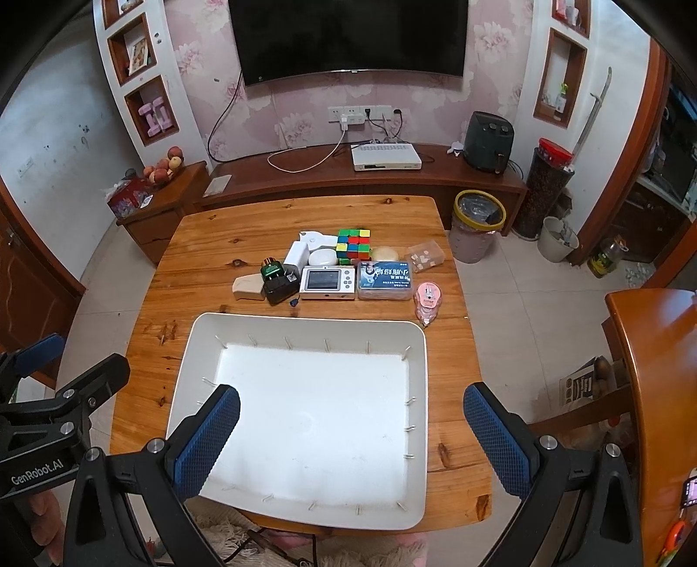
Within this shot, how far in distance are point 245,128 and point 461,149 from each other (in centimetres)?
119.8

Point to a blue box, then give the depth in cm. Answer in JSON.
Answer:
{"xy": [386, 279], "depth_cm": 41.6}

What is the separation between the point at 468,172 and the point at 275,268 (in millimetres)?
1160

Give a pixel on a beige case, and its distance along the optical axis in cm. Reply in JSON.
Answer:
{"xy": [249, 288], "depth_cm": 42.9}

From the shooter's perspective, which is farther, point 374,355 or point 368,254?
point 368,254

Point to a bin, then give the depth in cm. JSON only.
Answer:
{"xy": [477, 225], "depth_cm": 103.2}

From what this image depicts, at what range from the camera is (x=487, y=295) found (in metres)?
1.19

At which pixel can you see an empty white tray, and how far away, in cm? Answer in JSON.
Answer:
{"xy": [418, 340], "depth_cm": 32.2}

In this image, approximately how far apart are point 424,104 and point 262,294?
4.366 ft

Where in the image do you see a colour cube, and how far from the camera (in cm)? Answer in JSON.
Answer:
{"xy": [354, 245], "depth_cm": 42.8}

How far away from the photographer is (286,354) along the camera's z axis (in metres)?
0.39

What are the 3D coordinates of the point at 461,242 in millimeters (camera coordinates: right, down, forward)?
(524, -315, 1191)

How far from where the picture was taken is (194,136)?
1053mm

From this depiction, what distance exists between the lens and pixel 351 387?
1.192ft

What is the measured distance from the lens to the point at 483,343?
1.07m

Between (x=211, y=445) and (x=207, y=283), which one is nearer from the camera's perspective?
(x=211, y=445)

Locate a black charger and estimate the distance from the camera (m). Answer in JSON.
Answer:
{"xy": [281, 286], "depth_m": 0.418}

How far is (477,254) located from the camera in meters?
1.22

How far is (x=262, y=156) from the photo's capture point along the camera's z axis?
1.29 metres

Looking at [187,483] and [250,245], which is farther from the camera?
[250,245]

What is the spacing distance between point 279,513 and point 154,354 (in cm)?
36.3

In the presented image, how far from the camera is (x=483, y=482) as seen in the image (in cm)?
27.8

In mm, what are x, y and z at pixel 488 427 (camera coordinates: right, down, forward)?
(51, 45, 84)
